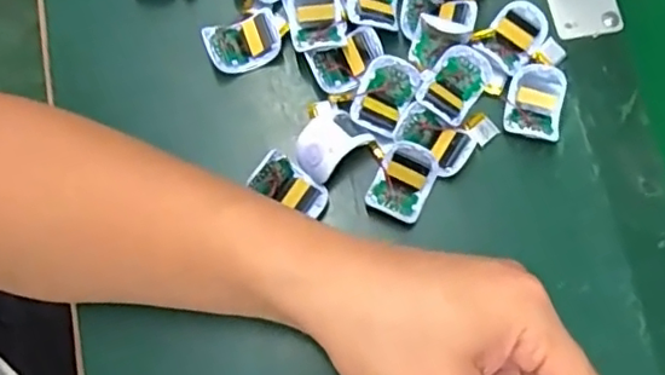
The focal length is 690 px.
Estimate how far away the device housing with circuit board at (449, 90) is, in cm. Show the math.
Endpoints: (476, 50), (432, 111)
Physical span ~ 4.2 cm
Span in the image = sqrt((476 - 432)**2 + (111 - 50)**2) = 75 px
Distance = focal length * physical span / span in the image = 690 * 4.2 / 75 = 38.6 cm
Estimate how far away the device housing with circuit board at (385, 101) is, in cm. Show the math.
Endpoints: (402, 58), (364, 128)
Physical span ~ 4.3 cm
Span in the image = sqrt((402 - 364)**2 + (128 - 58)**2) = 80 px
Distance = focal length * physical span / span in the image = 690 * 4.3 / 80 = 37.1 cm
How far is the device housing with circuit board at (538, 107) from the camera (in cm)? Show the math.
Endpoints: (541, 63), (529, 137)
Physical span ~ 4.2 cm
Span in the image = sqrt((541 - 529)**2 + (137 - 63)**2) = 75 px
Distance = focal length * physical span / span in the image = 690 * 4.2 / 75 = 38.6 cm
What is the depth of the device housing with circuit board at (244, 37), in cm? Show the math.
Endpoints: (206, 52), (287, 25)
Physical span ~ 4.9 cm
Span in the image = sqrt((287 - 206)**2 + (52 - 25)**2) = 85 px
Distance = focal length * physical span / span in the image = 690 * 4.9 / 85 = 39.8 cm
